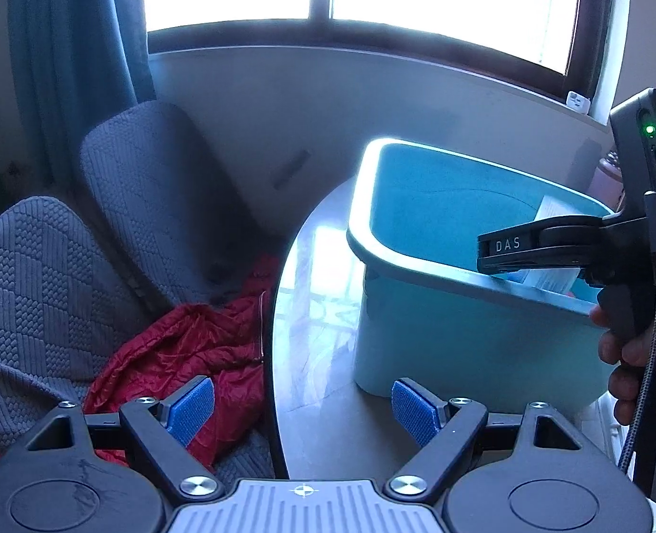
1. distance from camera to the bin at (409, 344)?
[1] 0.721 meters
[2] 0.253 meters
[3] 0.150 meters
[4] 0.427 meters
[2] 0.253 meters
2. How far back from the lens is the jacket at (195, 349)?
[1] 1.065 meters
[2] 0.343 meters
[3] 0.604 meters
[4] 1.875 meters
[3] 0.604 meters
3. Which is nearer in depth, the chair covers at (24, 311) or the spot at (303, 408)?
[1] the spot at (303, 408)
[2] the chair covers at (24, 311)
[1] the spot at (303, 408)
4. Estimate the distance that separates the spot at (49, 105) and the chair covers at (24, 311).
[1] 1.583 meters
[2] 1.114 meters
[3] 0.551 meters
[4] 0.784 meters
[3] 0.551 meters
5. Can you tell how far the spot at (419, 66) is from the camera?
[1] 0.475 meters
[2] 0.668 meters
[2] 0.668 meters
6. Guess how far the spot at (380, 225) is from the lens.
[1] 0.561 meters
[2] 0.398 meters
[3] 0.792 meters
[4] 0.282 meters
[2] 0.398 meters
7. What's the length of the vector from the jacket at (195, 349) to the bin at (409, 344)?
[1] 0.893 meters
[2] 0.471 meters
[2] 0.471 meters
8. Would you say the spot at (236, 48) or the spot at (3, 227) is farther from the camera?
[1] the spot at (236, 48)
[2] the spot at (3, 227)
[1] the spot at (236, 48)
